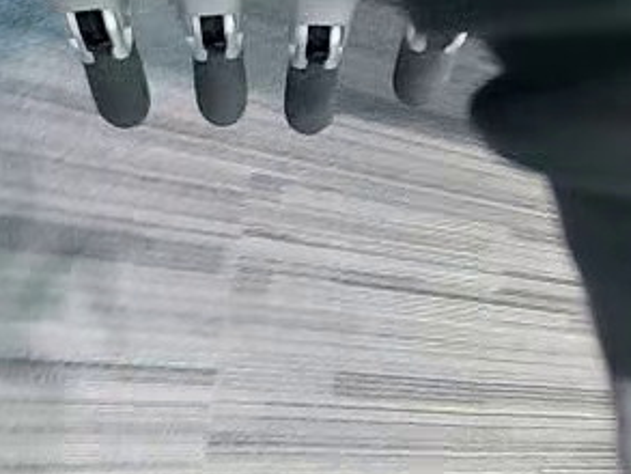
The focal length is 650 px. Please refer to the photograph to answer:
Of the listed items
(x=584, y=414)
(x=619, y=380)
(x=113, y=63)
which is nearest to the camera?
(x=619, y=380)

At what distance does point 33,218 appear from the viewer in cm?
53.9

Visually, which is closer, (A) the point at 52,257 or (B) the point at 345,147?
(A) the point at 52,257

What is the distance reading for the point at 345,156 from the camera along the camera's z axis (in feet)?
2.31

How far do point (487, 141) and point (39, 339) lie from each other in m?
0.56

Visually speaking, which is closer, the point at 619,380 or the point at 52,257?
the point at 619,380

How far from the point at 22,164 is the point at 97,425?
0.827 feet

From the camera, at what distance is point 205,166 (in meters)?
0.62

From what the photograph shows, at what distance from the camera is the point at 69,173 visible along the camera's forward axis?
1.802ft

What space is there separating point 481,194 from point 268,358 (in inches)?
12.90

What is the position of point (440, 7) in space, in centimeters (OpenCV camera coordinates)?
(1.2, -2.3, 6.6)

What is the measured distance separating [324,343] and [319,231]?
122 millimetres

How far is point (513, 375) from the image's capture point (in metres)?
0.86

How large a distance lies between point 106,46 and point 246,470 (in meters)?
0.61

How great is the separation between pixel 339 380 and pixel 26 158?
1.330 feet

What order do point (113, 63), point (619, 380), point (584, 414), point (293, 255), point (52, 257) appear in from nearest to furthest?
point (619, 380)
point (113, 63)
point (52, 257)
point (293, 255)
point (584, 414)

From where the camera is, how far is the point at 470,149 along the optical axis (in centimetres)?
79.5

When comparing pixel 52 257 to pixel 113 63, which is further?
pixel 52 257

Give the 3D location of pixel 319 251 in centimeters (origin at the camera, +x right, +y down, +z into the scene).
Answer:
(0.2, 1.4, 70.3)

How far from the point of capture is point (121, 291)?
0.59 meters

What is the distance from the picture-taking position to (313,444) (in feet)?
2.37

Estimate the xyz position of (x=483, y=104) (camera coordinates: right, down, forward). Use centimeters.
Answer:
(1.7, -1.4, 7.0)

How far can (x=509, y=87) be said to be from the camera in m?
0.07
